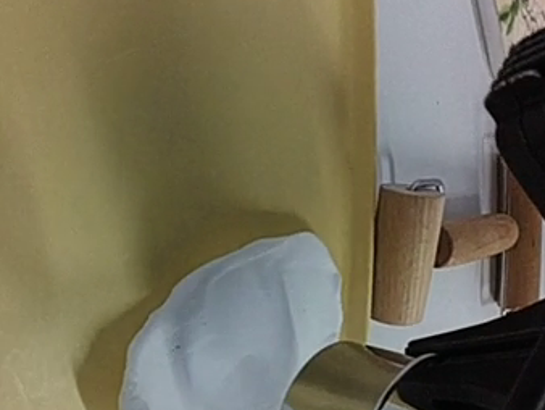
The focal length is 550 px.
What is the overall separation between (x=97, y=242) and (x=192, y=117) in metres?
0.057

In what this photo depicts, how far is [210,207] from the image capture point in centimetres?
20.4

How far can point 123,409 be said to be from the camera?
15.6 cm

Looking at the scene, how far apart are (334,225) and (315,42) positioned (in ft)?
0.269

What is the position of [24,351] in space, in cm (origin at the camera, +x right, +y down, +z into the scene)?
(-7.9, 4.6, 15.8)

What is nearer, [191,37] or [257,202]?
[191,37]

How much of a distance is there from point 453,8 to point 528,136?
26.7 cm

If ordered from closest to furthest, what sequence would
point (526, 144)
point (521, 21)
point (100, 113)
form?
point (526, 144), point (100, 113), point (521, 21)

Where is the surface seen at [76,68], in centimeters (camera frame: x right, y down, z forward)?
(-6.3, -4.5, 16.8)

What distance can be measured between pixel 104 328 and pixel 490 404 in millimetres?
125

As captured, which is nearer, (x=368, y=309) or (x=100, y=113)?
(x=100, y=113)

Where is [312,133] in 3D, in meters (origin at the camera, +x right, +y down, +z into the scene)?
(0.017, -0.031, 0.236)

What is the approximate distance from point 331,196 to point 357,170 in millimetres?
17

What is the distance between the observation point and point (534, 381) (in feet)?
0.197

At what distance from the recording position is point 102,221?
0.576ft

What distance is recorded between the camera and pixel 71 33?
0.166m

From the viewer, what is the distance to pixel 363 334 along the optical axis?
0.246 meters

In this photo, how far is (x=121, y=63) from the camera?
7.02 inches

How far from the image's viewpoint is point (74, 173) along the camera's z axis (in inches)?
6.66

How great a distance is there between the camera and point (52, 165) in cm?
16.4

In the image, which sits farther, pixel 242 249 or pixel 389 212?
pixel 389 212

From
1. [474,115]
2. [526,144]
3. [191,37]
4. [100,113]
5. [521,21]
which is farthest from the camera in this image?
[521,21]

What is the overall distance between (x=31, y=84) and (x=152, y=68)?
0.044 m
